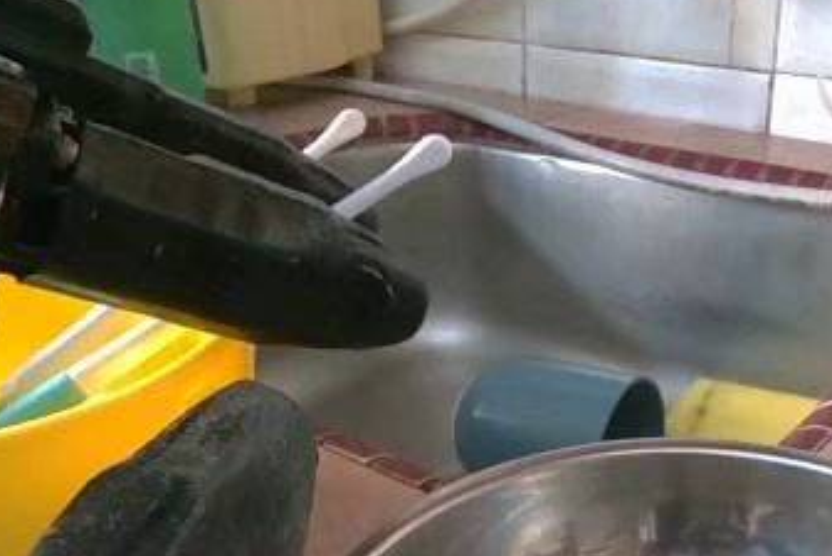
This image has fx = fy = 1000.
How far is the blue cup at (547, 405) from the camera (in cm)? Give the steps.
True size ≈ 10.3 cm
Edge pixels: (456, 422), (655, 386)
Apparent size = √((655 − 456)² + (422 − 386)²) = 202 px
Depth = focal length × true size / apparent size = 1000 × 10.3 / 202 = 51.0 cm
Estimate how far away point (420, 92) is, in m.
0.67
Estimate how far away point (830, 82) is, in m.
0.57
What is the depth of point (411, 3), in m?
0.73
